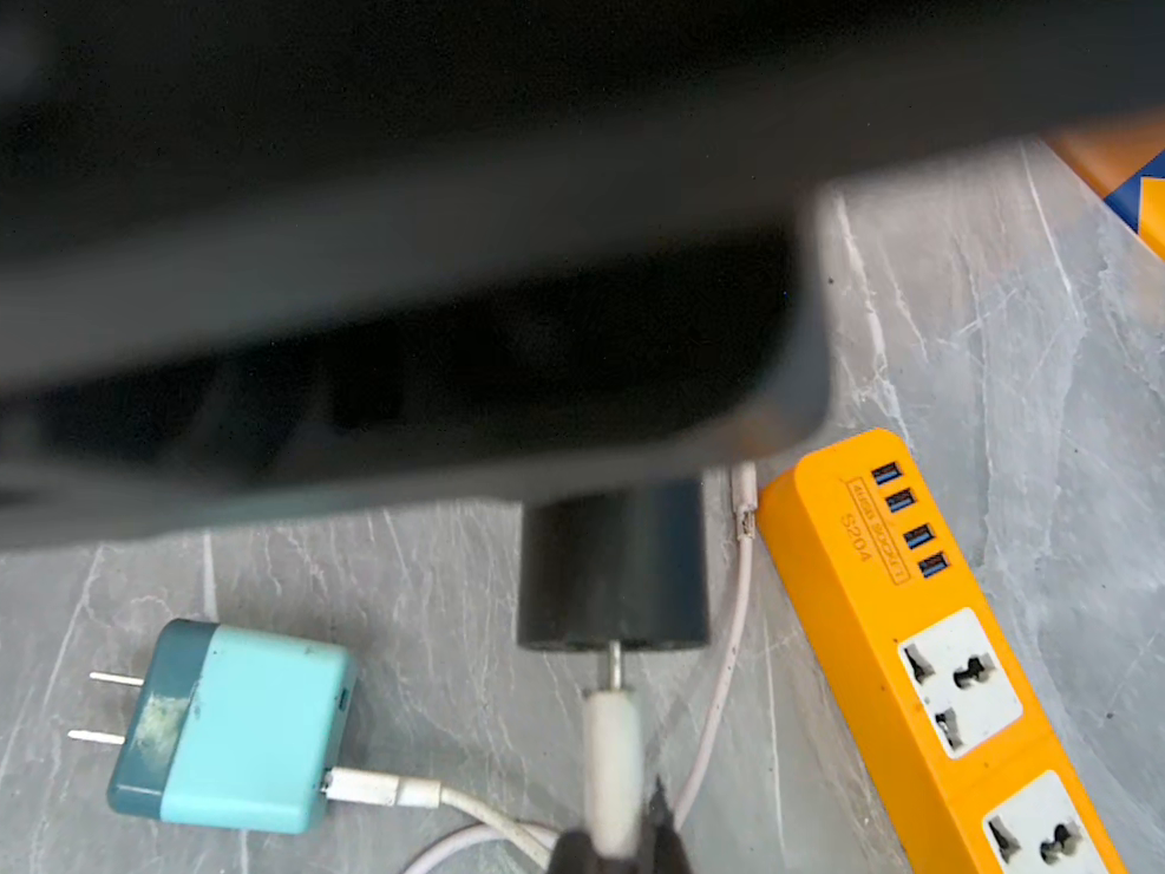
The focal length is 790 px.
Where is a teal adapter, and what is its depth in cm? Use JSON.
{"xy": [237, 715], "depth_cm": 18.7}
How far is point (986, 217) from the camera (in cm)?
38.7
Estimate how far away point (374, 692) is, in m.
0.22
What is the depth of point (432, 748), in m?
0.22
